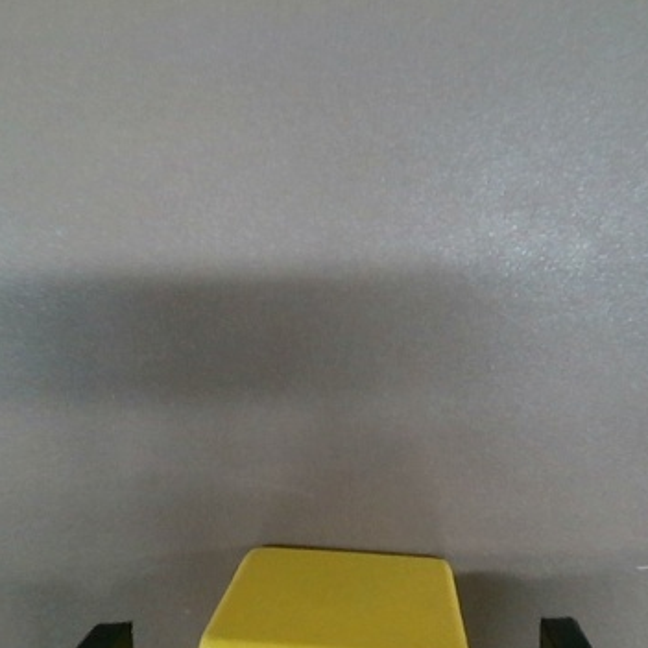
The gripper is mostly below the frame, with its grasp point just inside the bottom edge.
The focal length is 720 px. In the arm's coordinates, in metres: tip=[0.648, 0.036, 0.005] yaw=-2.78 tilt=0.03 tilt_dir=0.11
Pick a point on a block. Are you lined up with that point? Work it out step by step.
Block: at (335, 623)
Spot straight below the gripper: (337, 635)
Offset right in the picture ≈ 0.001 m
Offset up in the picture ≈ 0.010 m
Picture right, in the arm's axes = (cos(yaw), sin(yaw)) = (cos(-2.78), sin(-2.78)) = (-0.935, -0.354)
Picture up, in the arm's axes = (-sin(yaw), cos(yaw)) = (0.354, -0.935)
Move = offset right × picture right + offset up × picture up = 0.001 × (-0.935, -0.354) + 0.010 × (0.354, -0.935) = (0.003, -0.010) m
Target = tip + move = (0.648, 0.036) + (0.003, -0.010) = (0.651, 0.026) m
Length of the move = √(0.003² + (-0.010)²) = 0.010 m
Lined up (within 0.02 m)? 0.010 < 0.02, so yes
